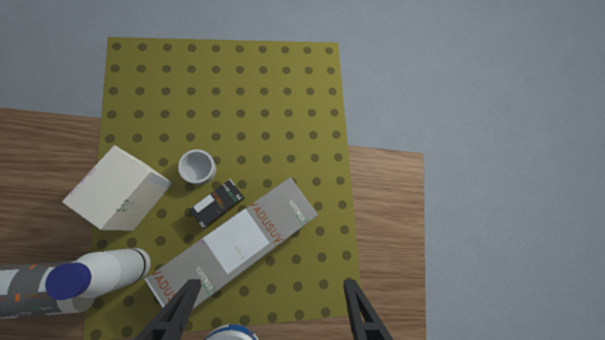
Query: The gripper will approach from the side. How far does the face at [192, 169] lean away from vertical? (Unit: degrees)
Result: 90
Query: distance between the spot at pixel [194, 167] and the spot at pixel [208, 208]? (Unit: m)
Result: 0.068
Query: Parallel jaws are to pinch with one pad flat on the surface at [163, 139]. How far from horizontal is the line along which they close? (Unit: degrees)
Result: 90
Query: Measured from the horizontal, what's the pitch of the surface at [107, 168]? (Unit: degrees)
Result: 0
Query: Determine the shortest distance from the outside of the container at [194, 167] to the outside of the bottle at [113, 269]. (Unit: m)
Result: 0.106
